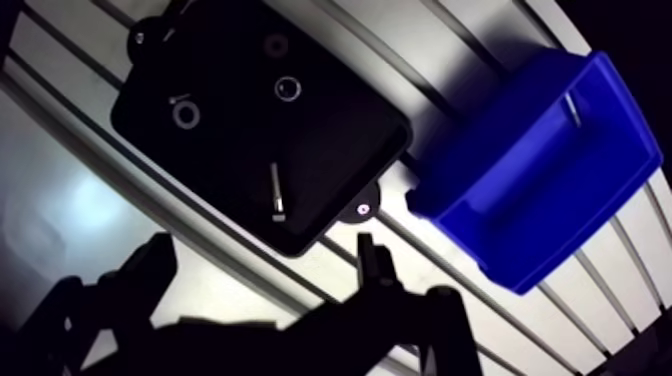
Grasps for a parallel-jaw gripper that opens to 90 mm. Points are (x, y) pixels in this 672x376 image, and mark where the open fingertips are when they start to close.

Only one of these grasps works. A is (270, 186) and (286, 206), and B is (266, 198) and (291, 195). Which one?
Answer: B

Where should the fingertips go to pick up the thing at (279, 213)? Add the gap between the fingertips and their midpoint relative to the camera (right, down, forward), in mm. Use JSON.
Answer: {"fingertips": [[248, 194], [309, 191]], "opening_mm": 50, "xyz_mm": [-42, -4, 300]}

